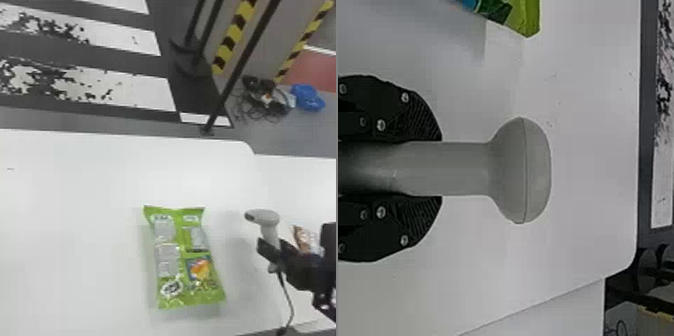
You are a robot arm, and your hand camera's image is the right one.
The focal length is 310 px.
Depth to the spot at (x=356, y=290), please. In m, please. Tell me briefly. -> Maybe 0.235 m.
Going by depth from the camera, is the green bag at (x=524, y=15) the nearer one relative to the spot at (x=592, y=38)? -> yes
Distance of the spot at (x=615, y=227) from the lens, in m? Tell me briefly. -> I'd estimate 0.461 m.
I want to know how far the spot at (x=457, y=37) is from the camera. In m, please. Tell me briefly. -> Around 0.285 m.
